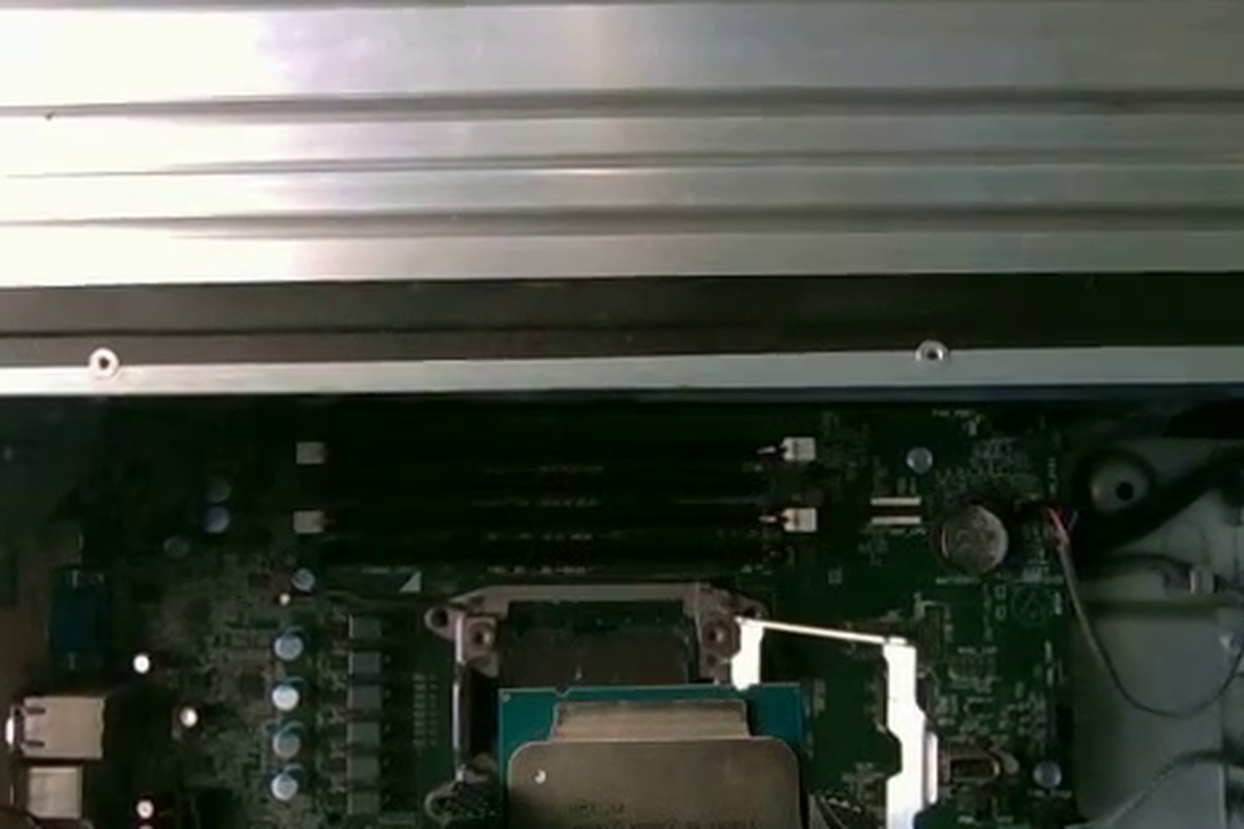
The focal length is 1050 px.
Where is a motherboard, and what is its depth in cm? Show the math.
Location: (324, 581)
Edge pixels: (49, 654), (1068, 675)
Span in pixels = sqrt((1068 - 49)^2 + (675 - 654)^2) = 1019 px
True span: about 30.4 cm
Distance = focal length * true span / span in pixels = 1050 * 30.4 / 1019 = 31.3 cm
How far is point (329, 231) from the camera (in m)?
0.349
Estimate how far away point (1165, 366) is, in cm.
16.8
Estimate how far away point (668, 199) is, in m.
0.349
